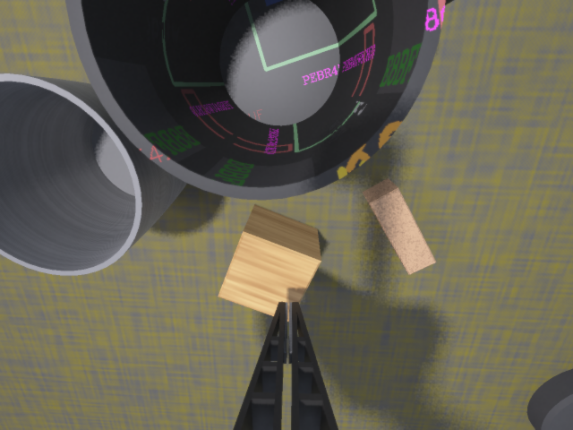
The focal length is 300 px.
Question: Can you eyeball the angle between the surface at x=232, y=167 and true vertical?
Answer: 2 deg.

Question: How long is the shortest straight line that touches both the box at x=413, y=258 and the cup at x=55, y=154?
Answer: 4 in.

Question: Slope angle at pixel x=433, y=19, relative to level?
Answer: 0 deg.

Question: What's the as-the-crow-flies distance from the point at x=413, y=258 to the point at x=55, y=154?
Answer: 9 in.

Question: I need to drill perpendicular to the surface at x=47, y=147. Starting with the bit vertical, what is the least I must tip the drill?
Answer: 85 deg.

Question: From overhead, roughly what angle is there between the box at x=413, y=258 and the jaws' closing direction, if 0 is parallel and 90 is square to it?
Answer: 57 deg.

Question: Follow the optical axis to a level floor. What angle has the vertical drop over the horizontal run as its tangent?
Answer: 69 deg.

